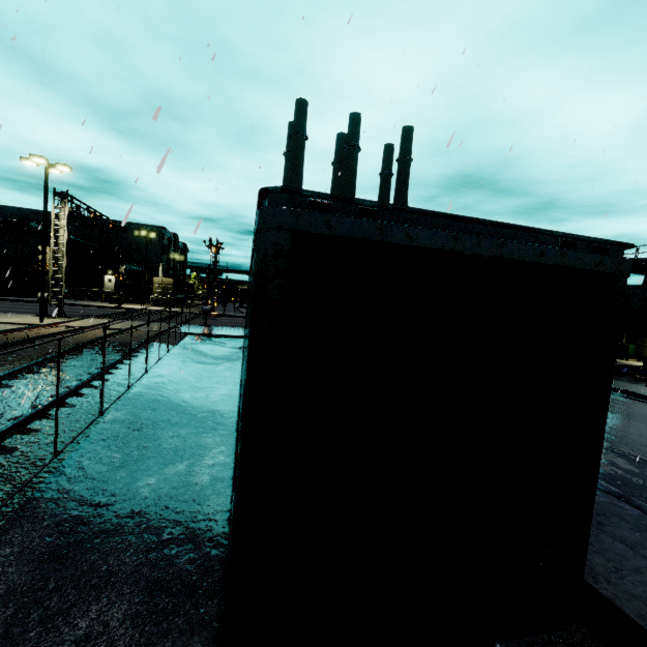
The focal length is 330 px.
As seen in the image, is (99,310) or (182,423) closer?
(182,423)

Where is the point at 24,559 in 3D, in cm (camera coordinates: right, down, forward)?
(-356, 280, 393)

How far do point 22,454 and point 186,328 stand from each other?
64.9 ft

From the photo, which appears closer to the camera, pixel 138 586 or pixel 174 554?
pixel 138 586

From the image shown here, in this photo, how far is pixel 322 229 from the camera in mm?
1838

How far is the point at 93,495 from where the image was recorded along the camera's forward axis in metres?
5.32

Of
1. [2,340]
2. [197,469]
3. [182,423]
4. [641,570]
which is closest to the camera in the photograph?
[641,570]

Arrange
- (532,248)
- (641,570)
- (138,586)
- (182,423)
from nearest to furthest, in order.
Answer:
(532,248)
(138,586)
(641,570)
(182,423)

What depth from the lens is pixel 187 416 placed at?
8.95 m

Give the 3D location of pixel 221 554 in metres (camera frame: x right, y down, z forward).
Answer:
(-1.36, 3.05, 4.40)

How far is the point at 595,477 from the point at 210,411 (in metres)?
8.90

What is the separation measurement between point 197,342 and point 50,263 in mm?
14452

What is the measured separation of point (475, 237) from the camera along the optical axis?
80.9 inches

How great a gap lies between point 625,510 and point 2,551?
8.94 meters

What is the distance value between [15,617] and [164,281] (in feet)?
158

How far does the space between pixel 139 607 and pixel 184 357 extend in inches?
484

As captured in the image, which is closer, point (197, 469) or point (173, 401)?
point (197, 469)

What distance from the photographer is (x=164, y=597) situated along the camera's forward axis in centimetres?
371

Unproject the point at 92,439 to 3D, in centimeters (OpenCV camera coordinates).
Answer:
(-472, 236, 674)

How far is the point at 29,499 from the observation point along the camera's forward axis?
187 inches

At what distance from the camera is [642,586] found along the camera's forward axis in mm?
3938

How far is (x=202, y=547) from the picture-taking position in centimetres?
449

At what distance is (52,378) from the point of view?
9709 mm
